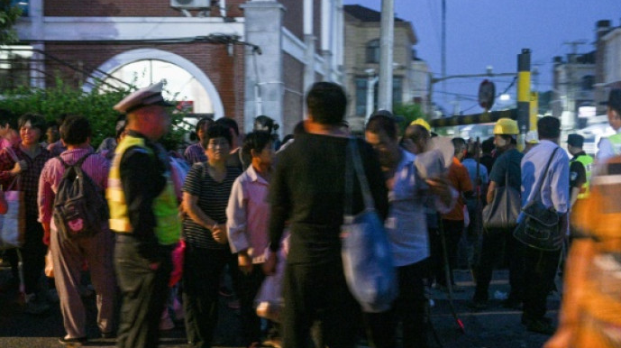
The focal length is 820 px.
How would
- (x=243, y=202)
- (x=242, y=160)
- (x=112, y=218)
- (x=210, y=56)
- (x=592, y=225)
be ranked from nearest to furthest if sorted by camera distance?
(x=592, y=225) < (x=112, y=218) < (x=243, y=202) < (x=242, y=160) < (x=210, y=56)

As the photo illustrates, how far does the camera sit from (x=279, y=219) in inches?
179

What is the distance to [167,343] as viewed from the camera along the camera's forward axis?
732cm

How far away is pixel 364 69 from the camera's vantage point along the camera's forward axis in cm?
6661

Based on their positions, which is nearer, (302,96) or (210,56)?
(210,56)

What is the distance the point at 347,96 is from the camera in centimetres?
474

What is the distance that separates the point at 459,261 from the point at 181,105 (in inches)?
324

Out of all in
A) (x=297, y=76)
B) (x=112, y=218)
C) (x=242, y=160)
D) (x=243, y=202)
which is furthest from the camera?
(x=297, y=76)

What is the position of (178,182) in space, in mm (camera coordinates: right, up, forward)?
(-928, -60, 5778)

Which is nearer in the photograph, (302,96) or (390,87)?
(390,87)

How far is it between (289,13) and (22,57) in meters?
8.09

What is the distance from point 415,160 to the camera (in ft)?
19.1

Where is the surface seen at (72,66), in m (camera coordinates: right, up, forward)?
(-6.29, 2.85, 21.90)

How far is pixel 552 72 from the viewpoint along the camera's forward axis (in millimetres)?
73564

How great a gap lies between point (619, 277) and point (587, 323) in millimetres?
226

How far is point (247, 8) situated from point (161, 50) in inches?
102

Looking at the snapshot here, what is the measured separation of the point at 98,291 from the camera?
23.7 ft

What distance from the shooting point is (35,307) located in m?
8.40

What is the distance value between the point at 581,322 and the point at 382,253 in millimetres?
1559

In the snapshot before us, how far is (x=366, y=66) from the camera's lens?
2625 inches

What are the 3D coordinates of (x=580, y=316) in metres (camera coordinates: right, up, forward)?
(0.98, -0.52, 2.93)

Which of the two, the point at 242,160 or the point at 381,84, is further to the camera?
the point at 381,84

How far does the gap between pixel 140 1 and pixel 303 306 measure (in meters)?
19.1
